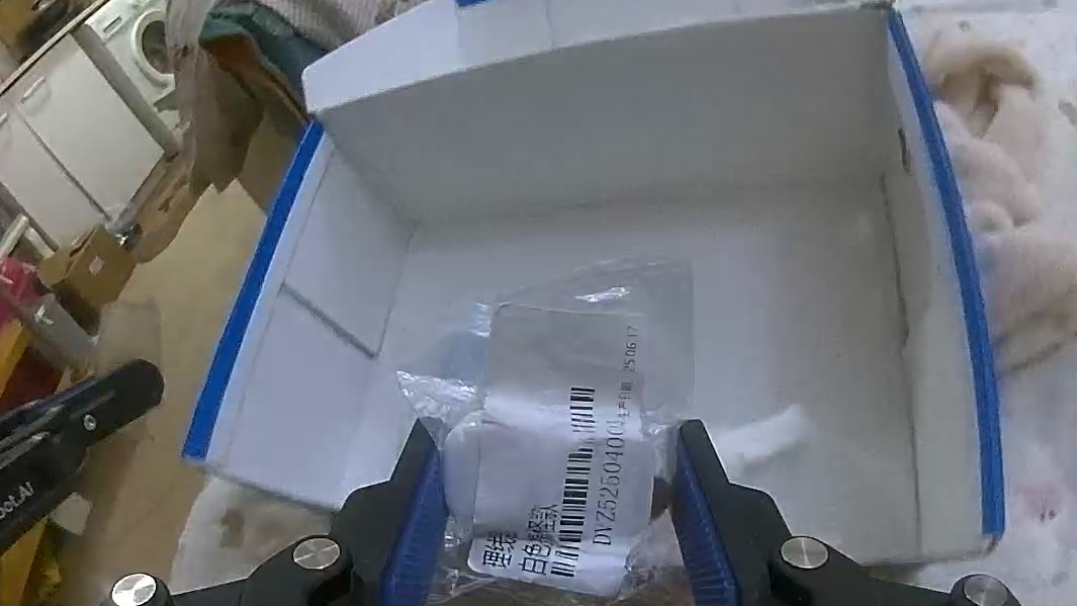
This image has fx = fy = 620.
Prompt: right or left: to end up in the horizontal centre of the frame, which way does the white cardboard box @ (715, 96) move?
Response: Left

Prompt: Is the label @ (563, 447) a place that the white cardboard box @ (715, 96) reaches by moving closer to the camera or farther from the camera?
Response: Closer

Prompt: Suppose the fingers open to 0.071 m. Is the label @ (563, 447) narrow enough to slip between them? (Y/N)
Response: Y

